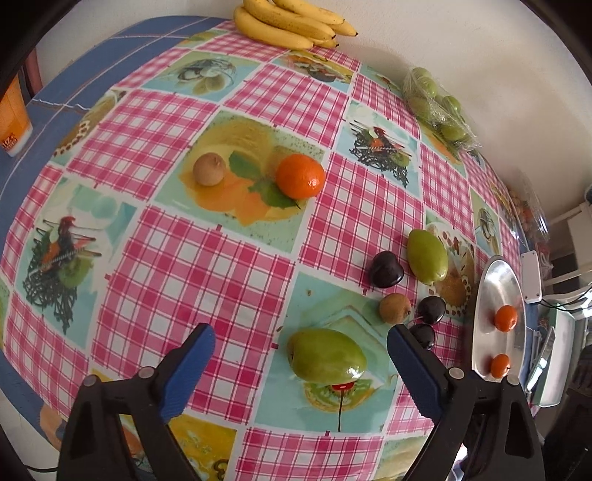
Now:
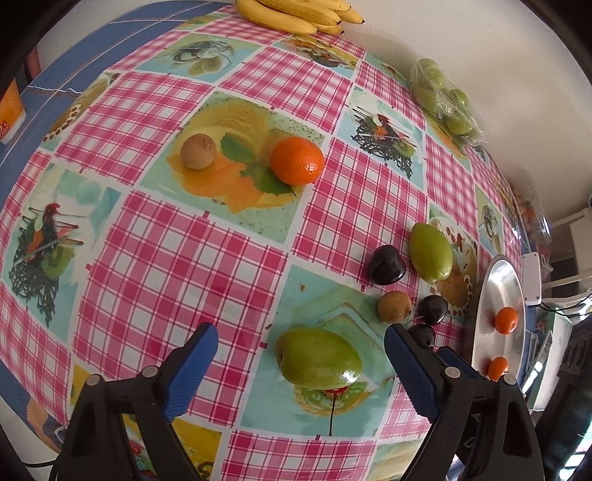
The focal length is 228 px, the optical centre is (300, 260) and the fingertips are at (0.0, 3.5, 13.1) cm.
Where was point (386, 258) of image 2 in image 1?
[385, 263]
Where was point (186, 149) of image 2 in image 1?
[198, 167]
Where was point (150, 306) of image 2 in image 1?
[169, 312]
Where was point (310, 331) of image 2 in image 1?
[317, 331]
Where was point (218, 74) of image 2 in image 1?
[222, 93]
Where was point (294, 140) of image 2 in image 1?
[297, 158]
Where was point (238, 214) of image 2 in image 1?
[248, 227]
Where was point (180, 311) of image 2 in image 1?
[197, 316]
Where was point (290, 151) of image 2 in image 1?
[293, 168]
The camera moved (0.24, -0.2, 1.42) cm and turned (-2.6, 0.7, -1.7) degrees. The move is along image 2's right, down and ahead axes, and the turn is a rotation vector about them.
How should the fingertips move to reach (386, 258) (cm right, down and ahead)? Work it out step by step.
Same point in image 1: (385, 263)
Lens distortion: small
Corrected for the turn = (385, 263) rotated by (2.6, -0.7, 1.7) degrees = (382, 255)
Parallax in x = 382 - 386 = -4 px, too small to triangulate
Depth ≈ 15.1 cm
Right of the camera ≈ 6.0 cm
Down from the camera ≈ -0.2 cm
Offset = (right, down, depth) - fingertips = (6.0, -0.2, 15.1) - (0.0, 3.5, 13.1) = (6.0, -3.7, 2.0) cm
Would the fingertips close on that exact spot? no
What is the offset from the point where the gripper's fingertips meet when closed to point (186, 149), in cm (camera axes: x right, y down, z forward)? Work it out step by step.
Same point in image 1: (198, 167)
Lens distortion: too large to triangulate
Depth ≈ 12.0 cm
Right of the camera ≈ -7.3 cm
Down from the camera ≈ -7.1 cm
Offset = (right, down, depth) - fingertips = (-7.3, -7.1, 12.0) - (0.0, 3.5, 13.1) = (-7.3, -10.6, -1.1) cm
Would the fingertips close on that exact spot? no
